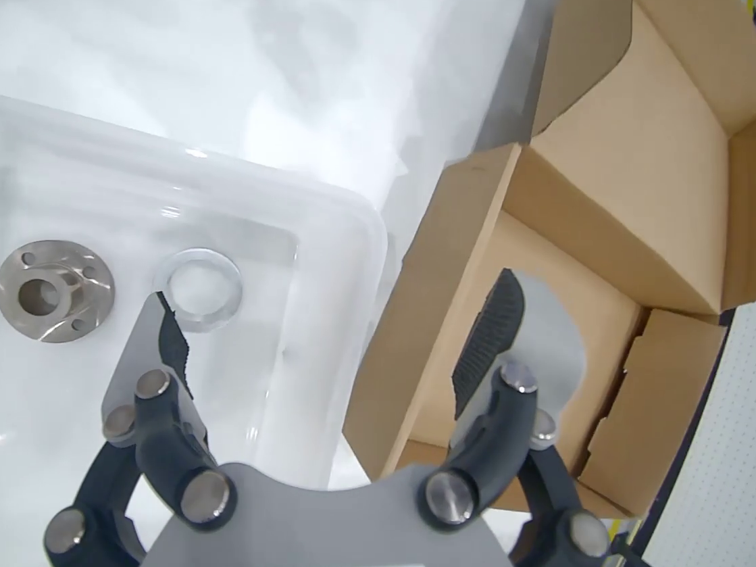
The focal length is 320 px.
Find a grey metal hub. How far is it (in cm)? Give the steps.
Pixel: (53, 288)
Edges: (55, 240), (55, 342)
Size in pixels = 342 - 240 = 102 px
Physical size: about 5.3 cm
Distance from the camera = focal length * physical size / size in pixels = 320 * 5.3 / 102 = 16.6 cm
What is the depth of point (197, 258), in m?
0.193
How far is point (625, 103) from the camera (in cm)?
23.1
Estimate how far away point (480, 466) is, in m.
0.060
